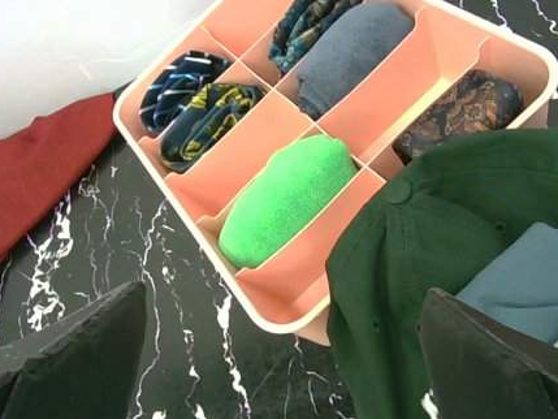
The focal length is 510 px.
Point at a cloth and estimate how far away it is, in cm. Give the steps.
Position in the image: (368, 33)
Edge pixels: (298, 103), (395, 5)
Size in pixels = sqrt((395 - 298)^2 + (103 - 5)^2) = 138 px
Physical size ≈ 10.0 cm
Depth = focal length * physical size / size in pixels = 510 * 10.0 / 138 = 37.0 cm
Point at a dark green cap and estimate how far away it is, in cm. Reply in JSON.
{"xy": [472, 195], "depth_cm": 26.3}
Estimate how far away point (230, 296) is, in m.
0.427
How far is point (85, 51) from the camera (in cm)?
58.2
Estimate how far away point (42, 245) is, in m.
0.571
